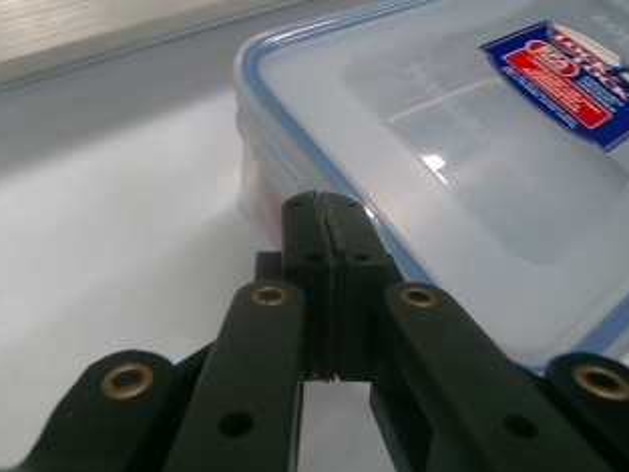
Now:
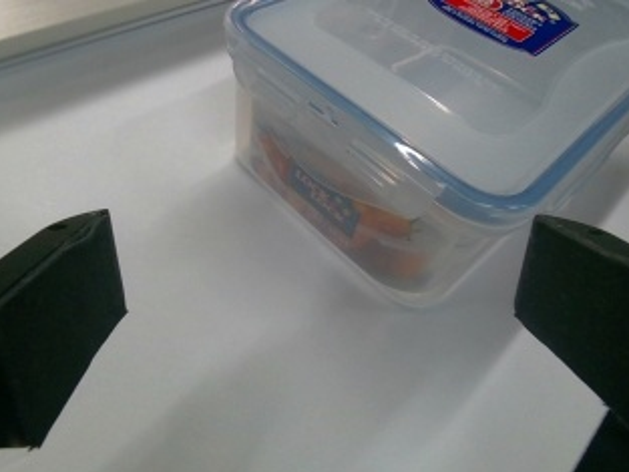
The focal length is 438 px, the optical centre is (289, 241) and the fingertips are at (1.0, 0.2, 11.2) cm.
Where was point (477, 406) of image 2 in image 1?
out of view
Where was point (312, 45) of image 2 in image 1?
[336, 110]
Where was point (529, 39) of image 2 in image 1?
[603, 125]
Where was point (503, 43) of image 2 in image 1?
[570, 128]
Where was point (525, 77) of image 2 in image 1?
[589, 182]
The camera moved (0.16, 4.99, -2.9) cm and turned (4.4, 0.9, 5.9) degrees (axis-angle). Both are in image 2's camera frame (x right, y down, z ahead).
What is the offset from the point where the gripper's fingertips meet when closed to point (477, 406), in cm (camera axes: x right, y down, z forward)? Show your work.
Match in image 1: out of view, so can't triangulate
Depth by eye ≈ 14.8 cm
Right of the camera = (x − centre x) × depth ÷ focal length = (477 − 289) × 14.8 ÷ 438 = 6.4 cm
Down from the camera = (y − centre y) × depth ÷ focal length = (406 − 241) × 14.8 ÷ 438 = 5.6 cm
From the fingertips = (right, down, depth) − fingertips = (6.4, 5.6, 14.8) − (1.0, 0.2, 11.2) = (5.4, 5.4, 3.6) cm
Would closing now pinch that exact spot? no
